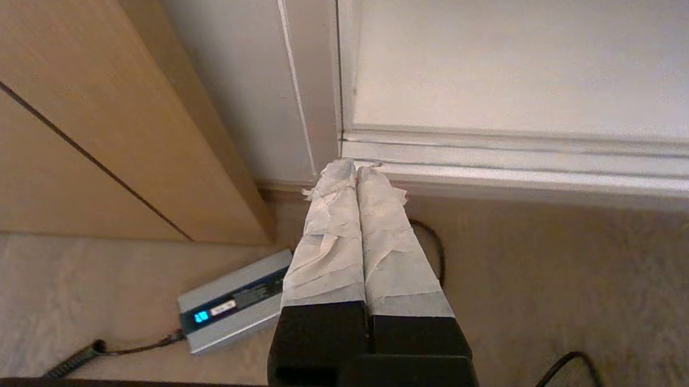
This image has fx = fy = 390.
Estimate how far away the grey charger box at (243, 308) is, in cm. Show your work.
Real span ≈ 10.3 cm
Endpoints: (228, 274), (253, 331)
Span in the image = √((253 − 228)² + (331 − 274)²) = 62 px
Distance = focal length × real span / span in the image = 390 × 10.3 / 62 = 64.8 cm
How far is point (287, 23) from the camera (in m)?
0.395
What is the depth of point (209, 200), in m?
0.534
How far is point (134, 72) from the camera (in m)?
0.309
